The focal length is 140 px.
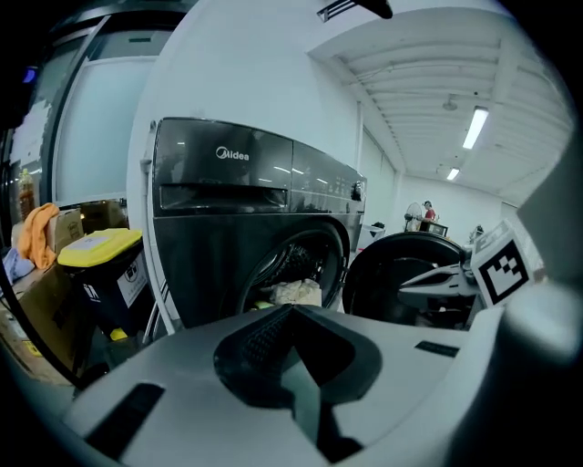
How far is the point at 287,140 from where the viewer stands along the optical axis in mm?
202

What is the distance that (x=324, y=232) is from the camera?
1.091 feet

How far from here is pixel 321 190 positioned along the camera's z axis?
0.901 ft

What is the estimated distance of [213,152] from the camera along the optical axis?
0.149 meters

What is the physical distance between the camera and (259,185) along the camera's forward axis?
0.641 feet

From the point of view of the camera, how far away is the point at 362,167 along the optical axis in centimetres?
215.0

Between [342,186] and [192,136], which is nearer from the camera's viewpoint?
[192,136]

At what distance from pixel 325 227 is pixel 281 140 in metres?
0.214

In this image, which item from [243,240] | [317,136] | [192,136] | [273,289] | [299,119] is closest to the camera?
[192,136]

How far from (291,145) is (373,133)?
3196 millimetres

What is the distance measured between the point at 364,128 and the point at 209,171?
9.852ft

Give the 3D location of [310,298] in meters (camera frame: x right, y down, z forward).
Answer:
(0.074, 0.218, 0.452)

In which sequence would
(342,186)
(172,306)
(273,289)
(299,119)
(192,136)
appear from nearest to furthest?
(192,136)
(342,186)
(273,289)
(172,306)
(299,119)

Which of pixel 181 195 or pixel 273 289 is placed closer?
pixel 181 195

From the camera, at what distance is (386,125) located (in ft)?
6.266

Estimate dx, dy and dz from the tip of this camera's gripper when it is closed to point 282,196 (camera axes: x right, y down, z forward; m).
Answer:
(-0.018, -0.120, 0.115)

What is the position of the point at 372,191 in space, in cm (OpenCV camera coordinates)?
(185.7, -99.0, 271.9)

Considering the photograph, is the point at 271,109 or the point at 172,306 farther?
the point at 271,109

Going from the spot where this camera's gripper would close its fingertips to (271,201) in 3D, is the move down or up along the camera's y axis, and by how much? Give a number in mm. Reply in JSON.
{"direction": "up", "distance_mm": 110}

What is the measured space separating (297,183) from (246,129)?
0.395 ft

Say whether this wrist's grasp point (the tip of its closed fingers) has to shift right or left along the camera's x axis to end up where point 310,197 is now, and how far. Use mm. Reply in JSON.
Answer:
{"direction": "right", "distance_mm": 34}

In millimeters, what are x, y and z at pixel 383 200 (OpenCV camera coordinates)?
(2667, -1025, 3389)

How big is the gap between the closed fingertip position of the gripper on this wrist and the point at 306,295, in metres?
0.377

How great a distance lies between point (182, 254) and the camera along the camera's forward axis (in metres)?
0.157

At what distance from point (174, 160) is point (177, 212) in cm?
6.3

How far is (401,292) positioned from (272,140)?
33.6 cm

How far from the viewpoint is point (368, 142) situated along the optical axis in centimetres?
212.6
